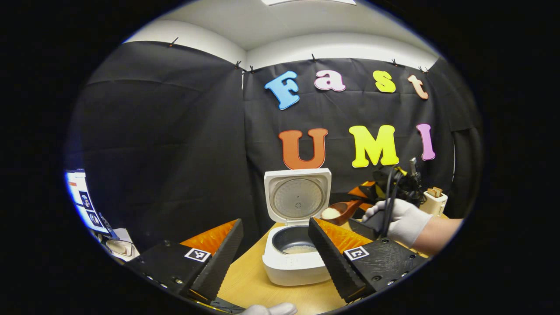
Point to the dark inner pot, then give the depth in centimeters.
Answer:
[292,240], 45.9 centimeters

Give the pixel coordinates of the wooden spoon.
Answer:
(342, 209)

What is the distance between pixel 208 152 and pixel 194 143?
99 millimetres

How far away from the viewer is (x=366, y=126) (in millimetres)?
720

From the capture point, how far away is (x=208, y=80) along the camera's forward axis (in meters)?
0.670

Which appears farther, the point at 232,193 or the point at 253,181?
the point at 253,181

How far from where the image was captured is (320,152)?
807mm

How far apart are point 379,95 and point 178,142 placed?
1.243 m

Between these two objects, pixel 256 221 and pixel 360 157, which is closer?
pixel 360 157

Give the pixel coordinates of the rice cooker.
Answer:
(294, 258)

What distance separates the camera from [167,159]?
0.513 metres

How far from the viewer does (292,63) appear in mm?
866

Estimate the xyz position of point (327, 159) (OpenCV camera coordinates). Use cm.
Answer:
(28.7, 1.0, 79.3)

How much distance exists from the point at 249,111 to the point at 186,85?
507 mm

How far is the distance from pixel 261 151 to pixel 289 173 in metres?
0.516

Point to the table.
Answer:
(249, 284)

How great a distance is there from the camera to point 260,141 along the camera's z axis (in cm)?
92.1

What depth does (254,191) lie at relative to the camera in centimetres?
92.6

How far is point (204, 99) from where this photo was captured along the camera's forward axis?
2.202 ft

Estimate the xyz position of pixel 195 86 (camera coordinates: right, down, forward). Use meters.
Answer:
(-0.491, -0.480, 0.605)

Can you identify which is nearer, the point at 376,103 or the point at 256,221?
the point at 376,103
